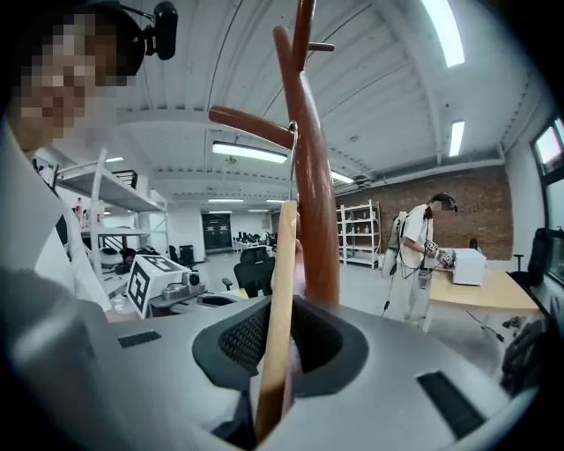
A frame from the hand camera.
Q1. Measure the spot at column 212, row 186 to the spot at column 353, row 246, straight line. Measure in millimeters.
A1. Around 5101 mm.

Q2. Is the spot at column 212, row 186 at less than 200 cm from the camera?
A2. no

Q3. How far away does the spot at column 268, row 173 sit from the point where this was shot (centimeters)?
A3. The spot at column 268, row 173 sits about 359.6 cm away.

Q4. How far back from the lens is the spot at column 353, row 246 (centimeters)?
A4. 430.9 cm.

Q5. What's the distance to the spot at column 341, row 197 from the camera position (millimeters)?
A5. 4788 mm, roughly.

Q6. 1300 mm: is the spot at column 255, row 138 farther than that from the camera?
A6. yes

